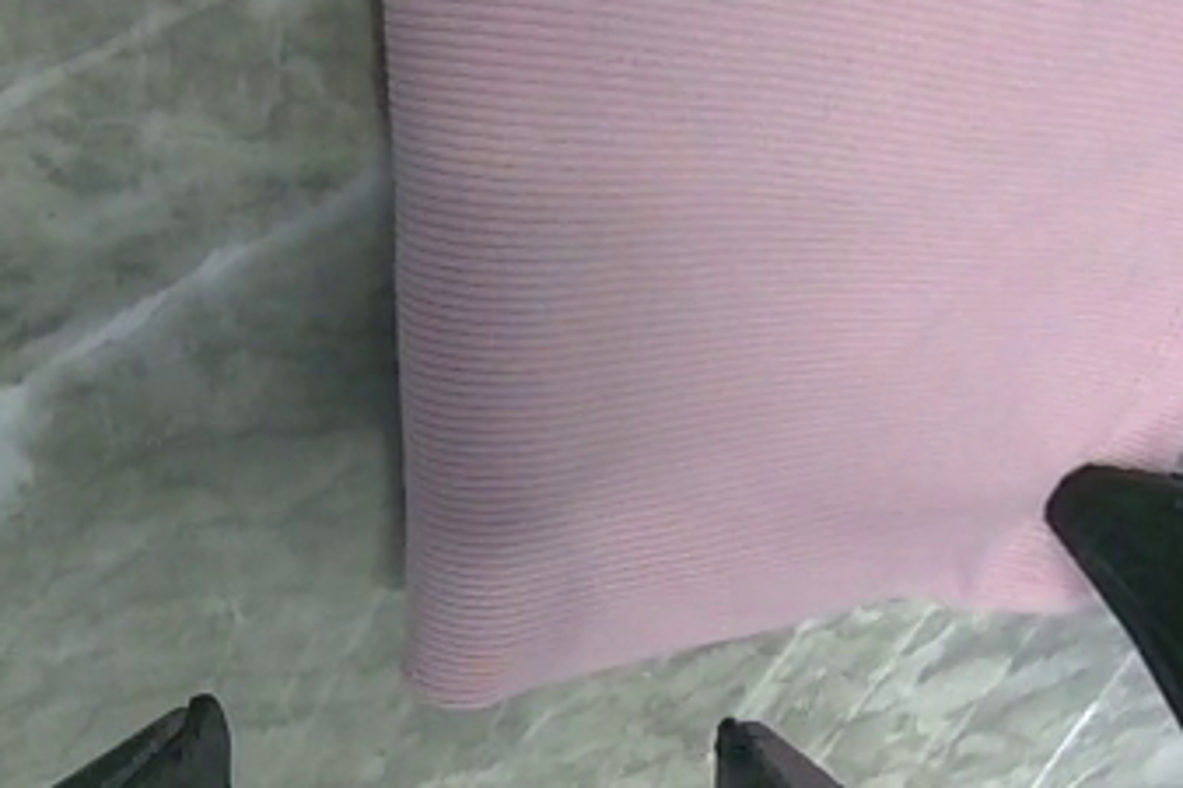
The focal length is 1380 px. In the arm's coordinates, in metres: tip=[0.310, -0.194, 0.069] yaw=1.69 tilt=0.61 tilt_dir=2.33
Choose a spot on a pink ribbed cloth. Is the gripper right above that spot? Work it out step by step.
Pink ribbed cloth: pixel (918, 124)
Going straight down, the gripper lands at: (279, 520)
Offset right in the image ≈ 0.095 m
Offset up in the image ≈ 0.049 m
Image right, in the arm's axes = (cos(yaw), sin(yaw)) = (cos(1.69), sin(1.69)) = (-0.119, 0.993)
Image up, in the arm's axes = (-sin(yaw), cos(yaw)) = (-0.993, -0.119)
Move = offset right × image right + offset up × image up = 0.095 × (-0.119, 0.993) + 0.049 × (-0.993, -0.119) = (-0.060, 0.089) m
Target = tip + move = (0.310, -0.194) + (-0.060, 0.089) = (0.250, -0.105) m
Length of the move = √((-0.060)² + 0.089²) = 0.107 m
Lined up (within 0.02 m)? 0.107 ≥ 0.02, so no
